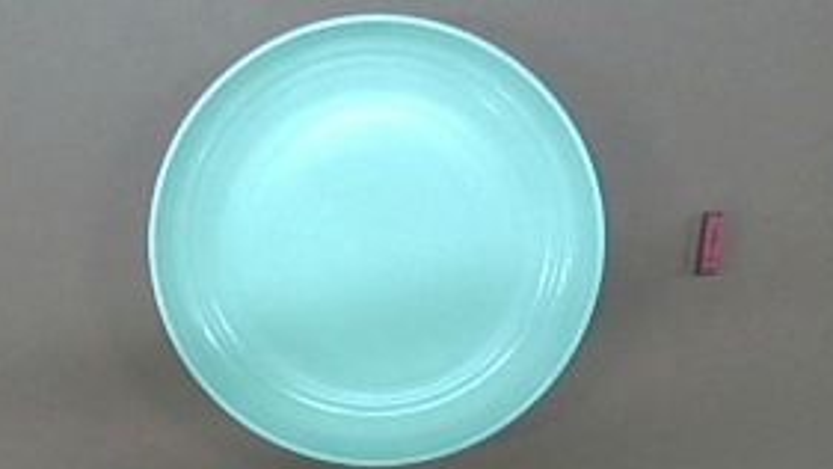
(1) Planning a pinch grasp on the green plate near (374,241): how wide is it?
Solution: Approx. 19.8 cm
